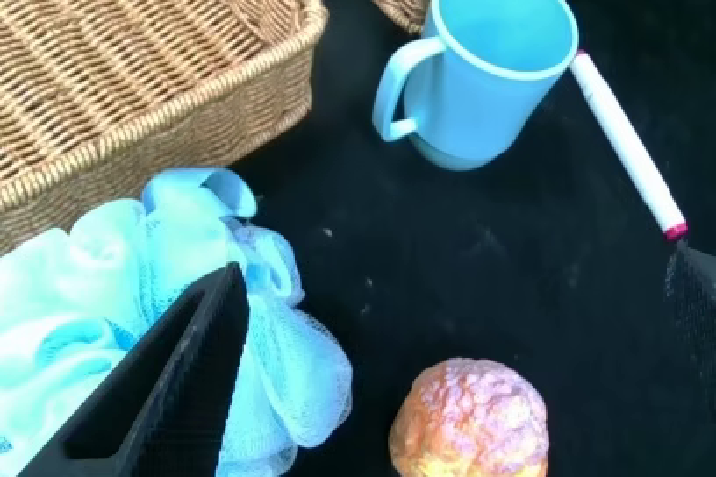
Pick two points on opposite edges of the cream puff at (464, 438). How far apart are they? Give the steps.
Physical size ≈ 7.3 cm
Endpoints: (391, 428), (548, 450)
Apparent size = √((548 − 391)² + (450 − 428)²) = 159 px
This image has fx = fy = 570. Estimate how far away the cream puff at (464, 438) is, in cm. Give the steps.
Depth = focal length × physical size / apparent size = 570 × 7.3 / 159 = 26.2 cm
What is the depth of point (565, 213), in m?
0.363
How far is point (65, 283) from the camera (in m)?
0.179
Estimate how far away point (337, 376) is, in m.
0.210
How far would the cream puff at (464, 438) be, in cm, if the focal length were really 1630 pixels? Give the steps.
Depth = focal length × physical size / apparent size = 1630 × 7.3 / 159 = 74.8 cm
